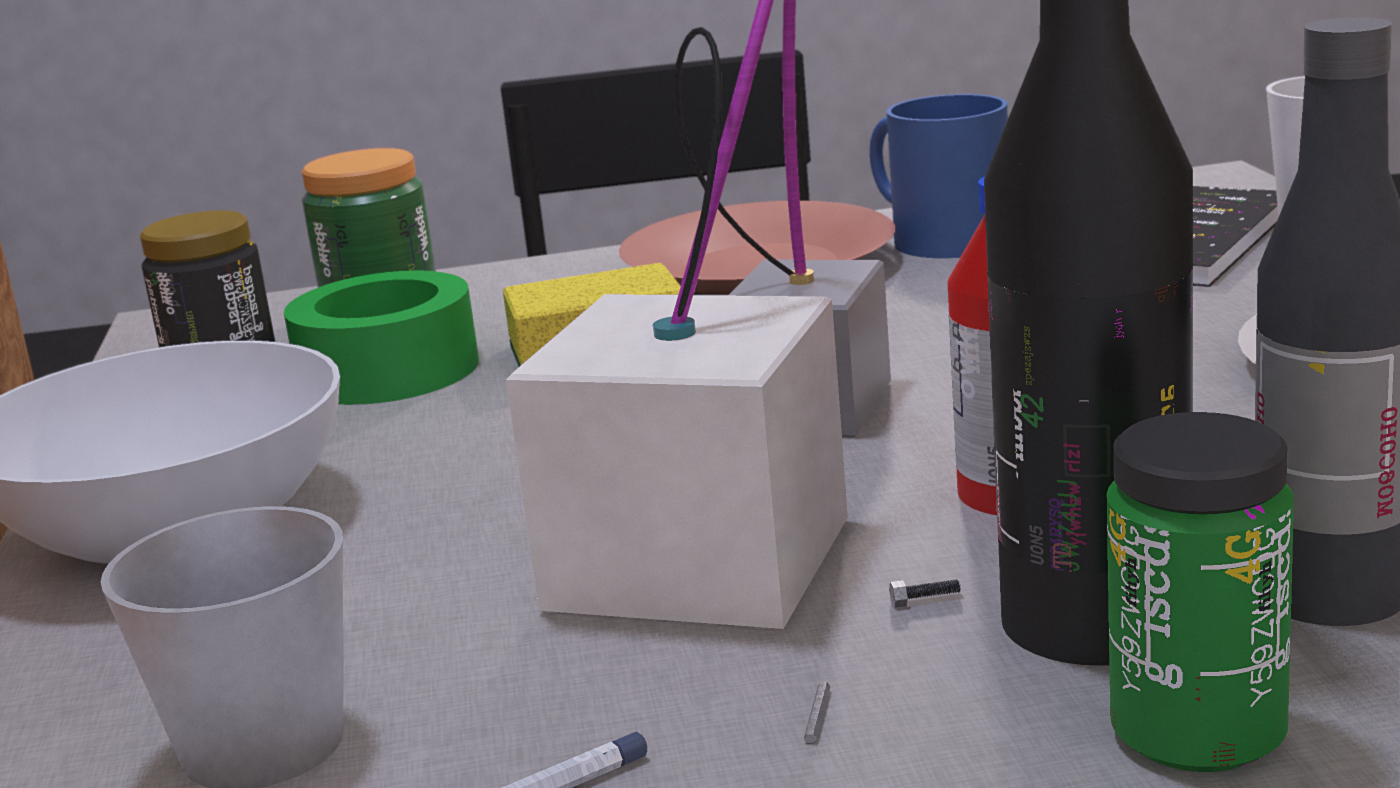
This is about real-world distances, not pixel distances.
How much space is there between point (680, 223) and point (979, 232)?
51.0 centimetres

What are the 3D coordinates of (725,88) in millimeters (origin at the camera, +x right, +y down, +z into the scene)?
(35, -424, 2447)

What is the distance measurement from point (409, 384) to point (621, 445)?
13.80 inches

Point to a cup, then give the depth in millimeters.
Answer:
[244,656], 632 millimeters

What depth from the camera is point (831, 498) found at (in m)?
0.801

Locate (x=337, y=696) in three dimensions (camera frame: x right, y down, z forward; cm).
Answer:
(-13.9, 11.6, 67.5)

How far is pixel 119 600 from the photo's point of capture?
24.94 inches

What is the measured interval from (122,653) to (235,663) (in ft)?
0.550

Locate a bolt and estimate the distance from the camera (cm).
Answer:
(920, 590), 74.5 cm

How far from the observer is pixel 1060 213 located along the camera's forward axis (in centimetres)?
62.6

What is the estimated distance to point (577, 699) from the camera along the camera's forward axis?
70.0cm

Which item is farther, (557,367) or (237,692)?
(557,367)

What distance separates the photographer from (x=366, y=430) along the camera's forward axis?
3.299ft

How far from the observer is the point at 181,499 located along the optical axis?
80.5 cm

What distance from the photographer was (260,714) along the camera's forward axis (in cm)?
64.6

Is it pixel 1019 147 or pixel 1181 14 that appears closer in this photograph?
pixel 1019 147

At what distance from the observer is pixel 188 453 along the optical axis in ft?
3.127

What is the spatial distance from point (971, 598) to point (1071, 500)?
9.9 centimetres

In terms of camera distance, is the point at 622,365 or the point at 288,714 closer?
the point at 288,714
